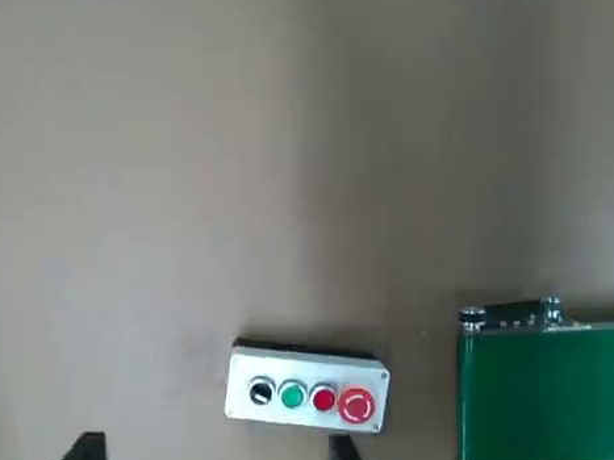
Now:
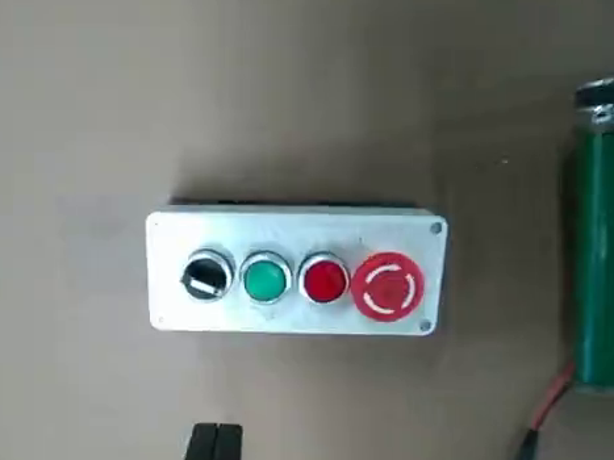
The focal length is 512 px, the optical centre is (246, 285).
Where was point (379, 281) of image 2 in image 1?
[352, 403]
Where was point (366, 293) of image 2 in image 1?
[345, 408]
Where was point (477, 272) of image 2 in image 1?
[409, 396]
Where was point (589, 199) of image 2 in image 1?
[464, 367]
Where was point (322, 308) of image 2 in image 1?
[322, 414]
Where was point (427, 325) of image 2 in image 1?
[376, 427]
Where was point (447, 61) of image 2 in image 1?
[397, 280]
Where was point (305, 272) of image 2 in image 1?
[314, 394]
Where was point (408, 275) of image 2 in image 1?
[367, 401]
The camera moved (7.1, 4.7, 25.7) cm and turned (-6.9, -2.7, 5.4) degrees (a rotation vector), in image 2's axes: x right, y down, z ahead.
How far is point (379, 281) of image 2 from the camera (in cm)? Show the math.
In image 1: (352, 403)
Lens distortion: small
Without the rotation = (352, 403) rotated by (6.9, 2.7, -5.4) degrees = (383, 329)
Shift in y = 329 - 281 = 48 px
Pixels from centre = 329 - 285 = 44 px
Depth = (focal length × move down - pixels from centre × move ahead) / shift = (512 × 4.7 - 44 × 25.7) / 48 = (2406.4 - 1130.8) / 48 = 1275.6 / 48 = 26.6 cm
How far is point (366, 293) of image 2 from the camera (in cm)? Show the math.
In image 1: (345, 408)
Lens distortion: small
Without the rotation = (345, 408) rotated by (6.9, 2.7, -5.4) degrees = (376, 335)
Shift in y = 335 - 293 = 42 px
Pixels from centre = 335 - 285 = 50 px
Depth = (focal length × move down - pixels from centre × move ahead) / shift = (512 × 4.7 - 50 × 25.7) / 42 = (2406.4 - 1285) / 42 = 1121.4 / 42 = 26.7 cm
